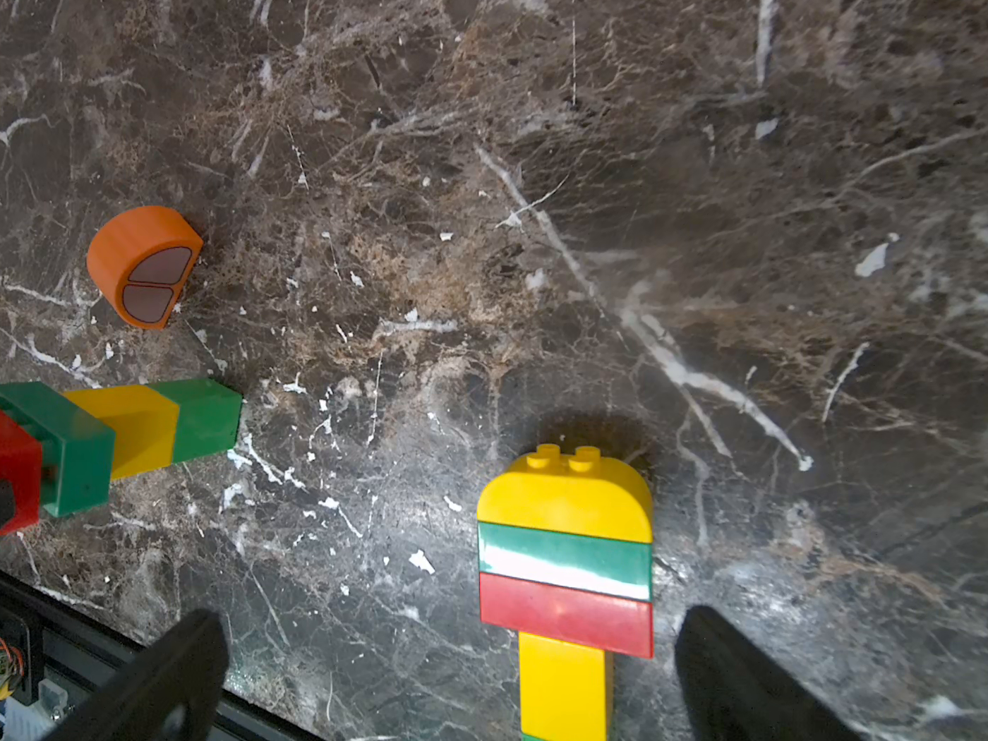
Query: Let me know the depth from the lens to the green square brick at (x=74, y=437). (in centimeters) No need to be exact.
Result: 19 cm.
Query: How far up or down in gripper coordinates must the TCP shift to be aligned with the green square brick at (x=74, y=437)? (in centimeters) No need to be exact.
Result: You'd move 2 cm down.
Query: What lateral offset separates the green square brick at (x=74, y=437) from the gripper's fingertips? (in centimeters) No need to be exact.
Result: Probably 15 cm left.
